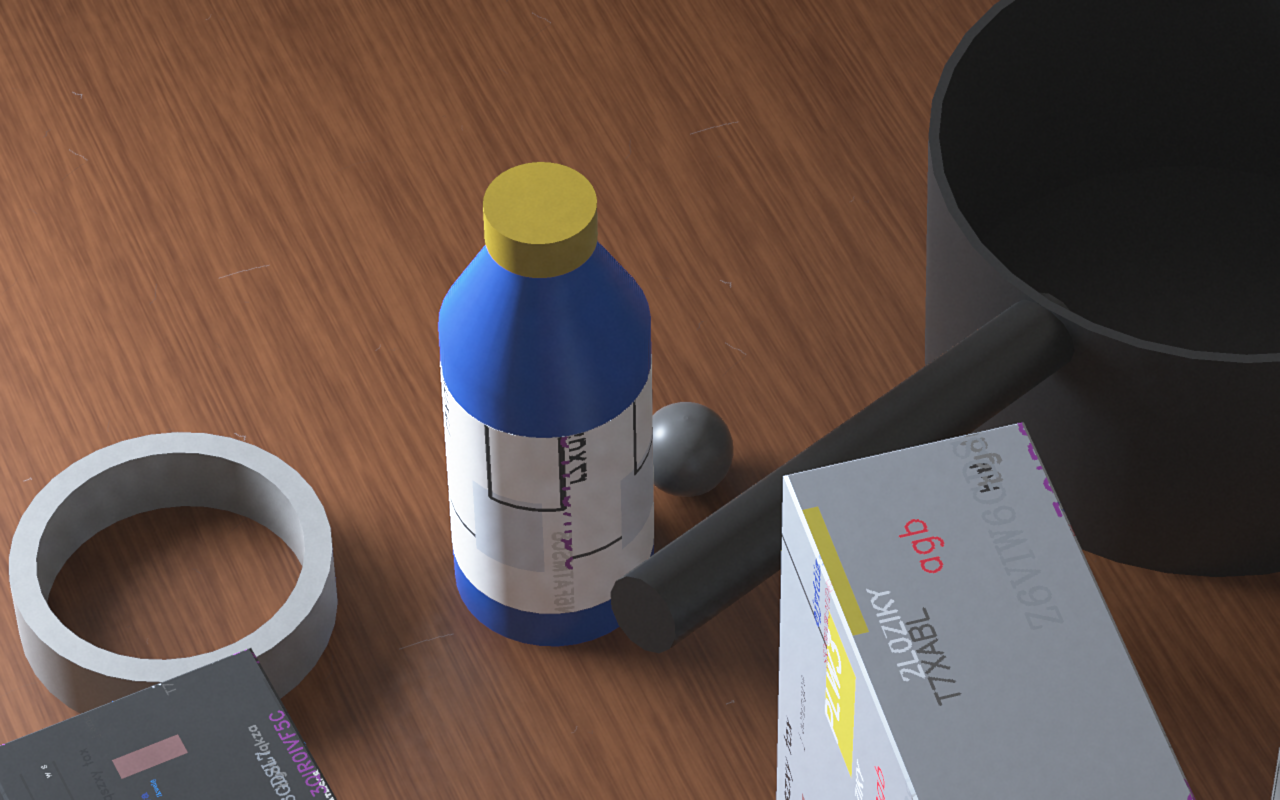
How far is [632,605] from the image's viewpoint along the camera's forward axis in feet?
3.647

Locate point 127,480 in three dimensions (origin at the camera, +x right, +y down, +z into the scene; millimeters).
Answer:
(-148, 23, 1273)

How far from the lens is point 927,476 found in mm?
1005

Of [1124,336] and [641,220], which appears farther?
[641,220]

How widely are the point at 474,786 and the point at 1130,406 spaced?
0.210 meters

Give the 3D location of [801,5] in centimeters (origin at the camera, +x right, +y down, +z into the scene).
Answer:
(5.2, -12.8, 142.4)

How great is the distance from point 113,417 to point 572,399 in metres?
0.195

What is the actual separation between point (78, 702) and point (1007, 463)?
337mm

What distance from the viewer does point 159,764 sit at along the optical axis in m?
0.991

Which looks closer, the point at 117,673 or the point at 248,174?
the point at 117,673

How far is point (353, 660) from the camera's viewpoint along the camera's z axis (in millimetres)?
1248

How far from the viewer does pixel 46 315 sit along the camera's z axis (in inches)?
52.66

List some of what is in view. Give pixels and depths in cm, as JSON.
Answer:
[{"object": "ball", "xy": [690, 449], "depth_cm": 126.7}]

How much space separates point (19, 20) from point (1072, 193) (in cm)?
34.6

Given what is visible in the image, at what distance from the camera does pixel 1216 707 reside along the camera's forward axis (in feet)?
4.047

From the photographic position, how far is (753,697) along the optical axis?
1238 millimetres

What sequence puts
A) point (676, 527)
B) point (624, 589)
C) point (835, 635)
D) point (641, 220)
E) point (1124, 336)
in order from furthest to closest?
point (641, 220) → point (676, 527) → point (1124, 336) → point (624, 589) → point (835, 635)

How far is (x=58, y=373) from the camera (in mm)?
1322
